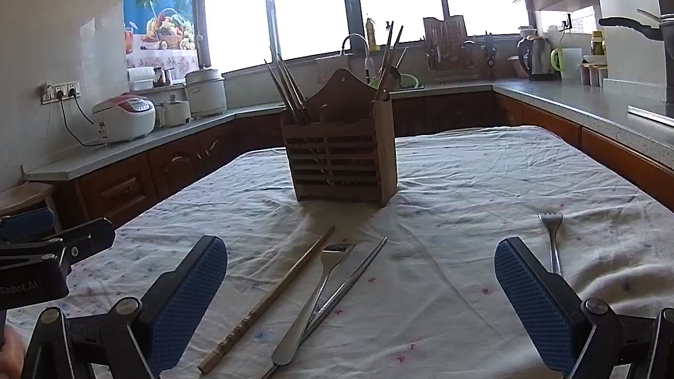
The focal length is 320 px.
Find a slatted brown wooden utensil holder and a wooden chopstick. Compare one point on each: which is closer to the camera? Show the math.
Slatted brown wooden utensil holder: at (341, 156), depth: about 43.0 cm
Wooden chopstick: at (225, 346), depth: about 18.6 cm
Depths: 18.6 < 43.0
Answer: wooden chopstick
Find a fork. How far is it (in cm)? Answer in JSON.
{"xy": [551, 220], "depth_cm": 28.3}
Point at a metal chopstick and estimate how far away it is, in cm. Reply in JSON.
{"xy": [347, 284], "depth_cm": 26.0}
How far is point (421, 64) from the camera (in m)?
2.012
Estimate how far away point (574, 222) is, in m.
0.282
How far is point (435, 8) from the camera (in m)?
2.142
